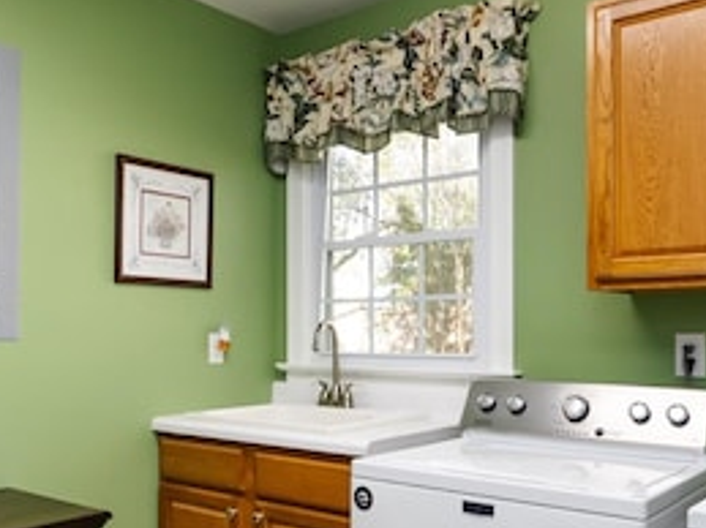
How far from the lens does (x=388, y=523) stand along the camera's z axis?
5.89ft

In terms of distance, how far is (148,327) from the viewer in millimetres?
2706

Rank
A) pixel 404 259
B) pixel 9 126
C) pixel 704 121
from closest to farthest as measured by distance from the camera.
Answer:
1. pixel 704 121
2. pixel 9 126
3. pixel 404 259

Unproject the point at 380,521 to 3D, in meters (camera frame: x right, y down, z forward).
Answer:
(0.06, 0.62, 1.81)

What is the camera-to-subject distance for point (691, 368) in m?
2.17

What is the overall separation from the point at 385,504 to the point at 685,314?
1027mm

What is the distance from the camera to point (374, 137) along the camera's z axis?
112 inches

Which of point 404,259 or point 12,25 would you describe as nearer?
point 12,25

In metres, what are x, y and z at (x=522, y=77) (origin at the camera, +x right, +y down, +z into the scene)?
(0.52, -0.57, 2.52)

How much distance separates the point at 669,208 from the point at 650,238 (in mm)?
83

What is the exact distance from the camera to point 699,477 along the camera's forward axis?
1753mm

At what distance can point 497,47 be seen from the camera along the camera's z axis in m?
2.53

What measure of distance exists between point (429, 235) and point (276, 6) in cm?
105

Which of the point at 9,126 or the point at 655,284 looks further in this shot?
the point at 9,126

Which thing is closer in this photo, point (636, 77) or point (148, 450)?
point (636, 77)

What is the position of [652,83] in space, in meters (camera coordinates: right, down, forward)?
(0.73, -0.43, 1.99)

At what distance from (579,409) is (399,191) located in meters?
1.18

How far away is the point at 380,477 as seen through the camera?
1.83 m

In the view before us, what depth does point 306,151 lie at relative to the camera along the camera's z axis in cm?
307

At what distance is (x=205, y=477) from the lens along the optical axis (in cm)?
251

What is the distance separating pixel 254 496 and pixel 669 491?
1.25 m

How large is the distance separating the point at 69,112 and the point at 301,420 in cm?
123

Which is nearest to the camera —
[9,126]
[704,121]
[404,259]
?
[704,121]
